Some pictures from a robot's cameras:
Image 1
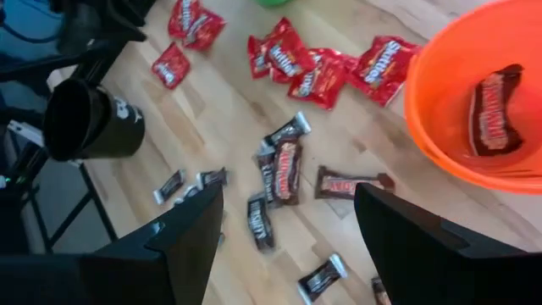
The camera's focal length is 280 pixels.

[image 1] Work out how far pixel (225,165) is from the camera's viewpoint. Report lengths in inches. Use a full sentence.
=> The z-distance from the camera to pixel (225,165) is 17.4in.
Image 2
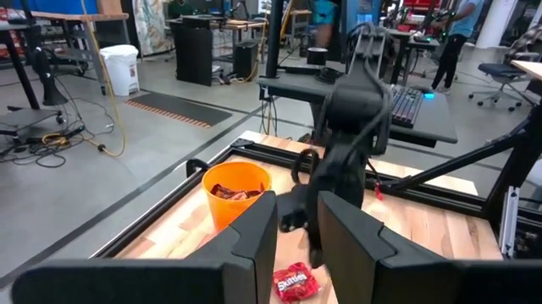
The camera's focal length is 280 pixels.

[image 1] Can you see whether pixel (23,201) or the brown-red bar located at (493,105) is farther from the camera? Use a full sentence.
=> Of pixel (23,201) and the brown-red bar located at (493,105), the one farther from the camera is pixel (23,201).
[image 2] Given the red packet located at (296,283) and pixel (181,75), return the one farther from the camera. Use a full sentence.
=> When the red packet located at (296,283) and pixel (181,75) are compared by camera distance, the farther is pixel (181,75).
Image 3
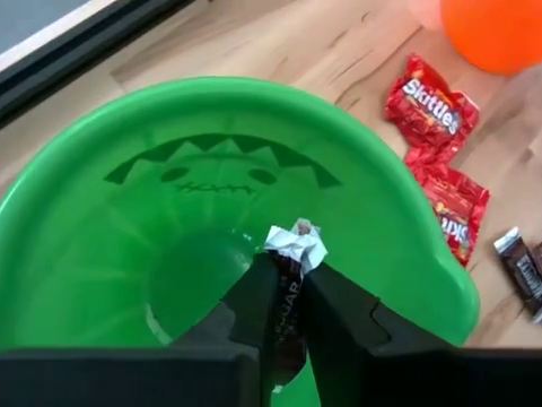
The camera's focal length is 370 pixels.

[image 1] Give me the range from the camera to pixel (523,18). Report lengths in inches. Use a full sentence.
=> The scene depth at pixel (523,18) is 8.5in.
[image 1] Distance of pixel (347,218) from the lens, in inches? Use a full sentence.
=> The camera is separated from pixel (347,218) by 13.7in.
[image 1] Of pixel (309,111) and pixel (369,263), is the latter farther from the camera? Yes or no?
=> no
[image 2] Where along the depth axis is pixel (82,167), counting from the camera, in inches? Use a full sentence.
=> Along the camera's viewing axis, pixel (82,167) is 90.5in out.
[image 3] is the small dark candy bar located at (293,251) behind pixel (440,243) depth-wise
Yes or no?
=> no
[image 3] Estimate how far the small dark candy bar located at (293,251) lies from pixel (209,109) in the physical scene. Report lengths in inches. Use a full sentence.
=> Taking depth into account, pixel (209,109) and the small dark candy bar located at (293,251) are 2.7in apart.
